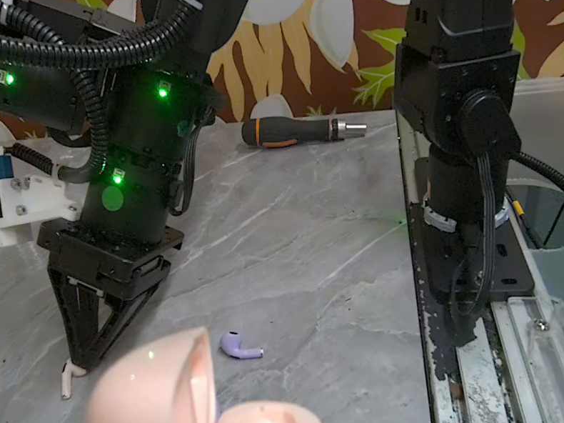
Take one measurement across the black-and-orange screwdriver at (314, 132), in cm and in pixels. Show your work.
True span ≈ 15.3 cm
Endpoints: (242, 132), (365, 132)
Apparent span = 365 − 242 = 123 px
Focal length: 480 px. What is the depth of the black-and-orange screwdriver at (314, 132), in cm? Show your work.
Depth = focal length × true span / apparent span = 480 × 15.3 / 123 = 59.7 cm
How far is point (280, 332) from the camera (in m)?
0.367
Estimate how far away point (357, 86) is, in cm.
68.9
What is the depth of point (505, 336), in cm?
33.0
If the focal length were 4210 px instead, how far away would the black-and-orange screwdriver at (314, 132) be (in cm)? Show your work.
Depth = focal length × true span / apparent span = 4210 × 15.3 / 123 = 523.7 cm
